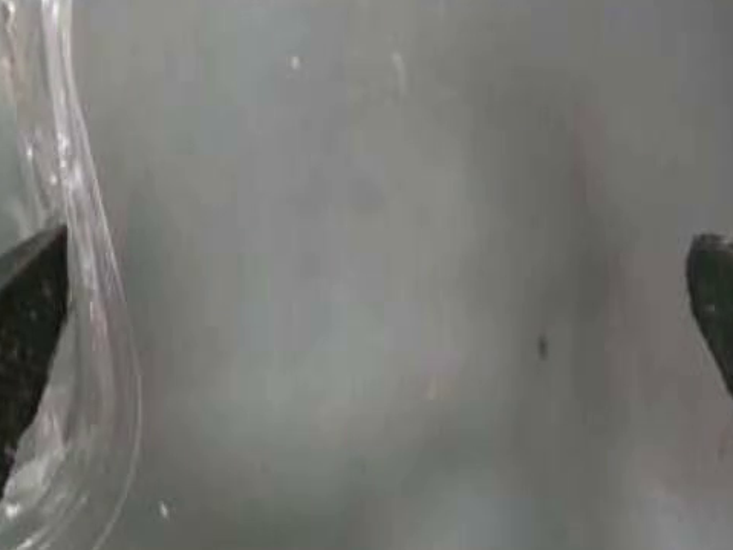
### Not the pixel distance, the real one: how far is point (588, 195) from point (68, 507)?
Options: 20.8 inches | 12.3 inches | 7.3 inches | 4.3 inches
4.3 inches

### Would point (446, 399) be more than 10 inches from the camera in this shot?
Options: Yes | No
No

### Which is the more faraway one, point (68, 507) or point (588, 195)?
Options: point (588, 195) | point (68, 507)
point (588, 195)

### Which is nearer to us in this shot, point (26, 311) or point (580, 163)?
Options: point (580, 163) | point (26, 311)
point (26, 311)

### How far into the scene is point (17, 34), counting from the camera?
Options: 5.8 inches | 3.8 inches
5.8 inches

### what is distance of point (394, 140) to the camera
Options: 12.4 inches | 6.0 inches | 8.6 inches | 4.1 inches
6.0 inches

